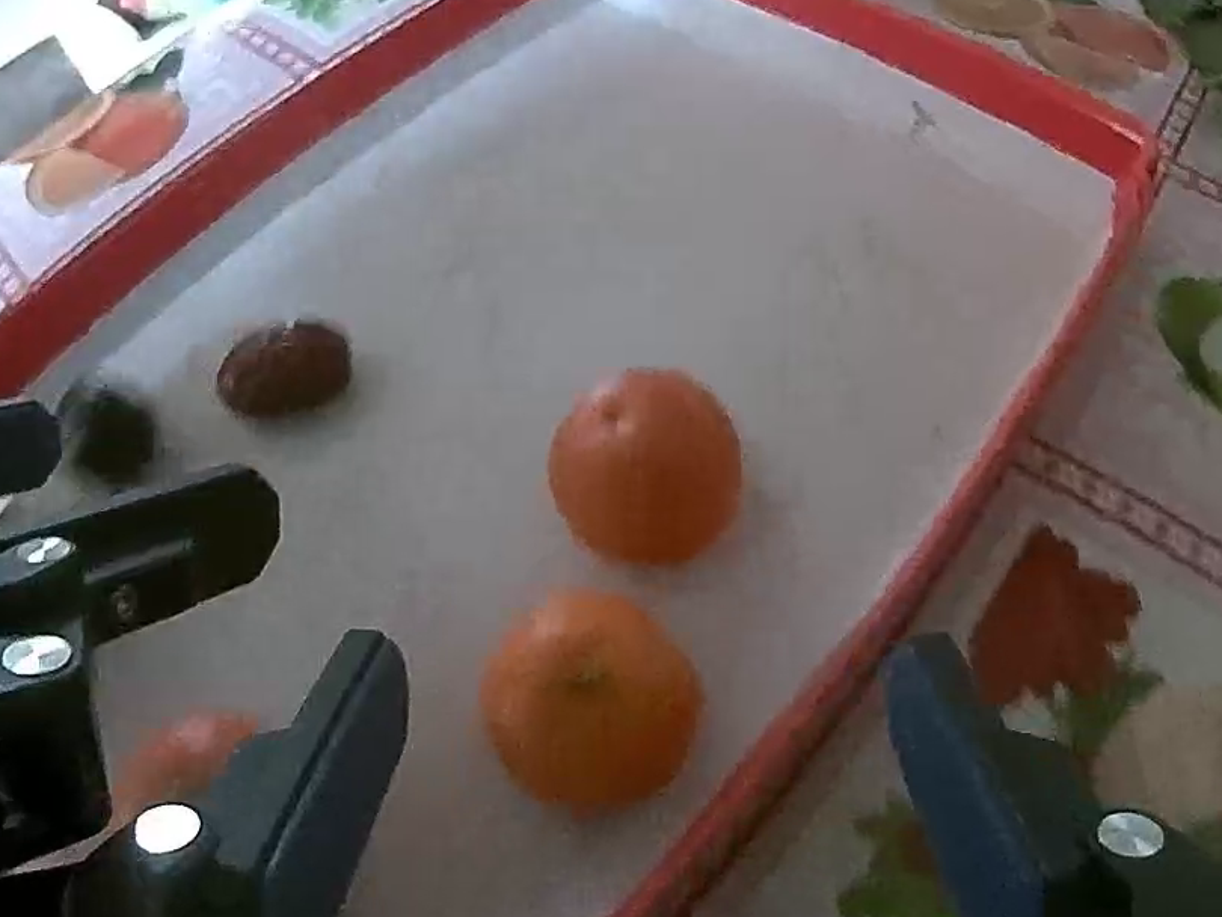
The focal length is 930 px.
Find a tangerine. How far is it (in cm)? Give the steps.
Location: (647, 466)
Edge pixels: (548, 467), (741, 467)
Apparent size = 741 - 548 = 193 px
Physical size: about 3.4 cm
Distance = focal length * physical size / apparent size = 930 * 3.4 / 193 = 16.4 cm
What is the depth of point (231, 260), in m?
0.235
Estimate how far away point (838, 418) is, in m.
0.192
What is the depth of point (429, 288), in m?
0.222
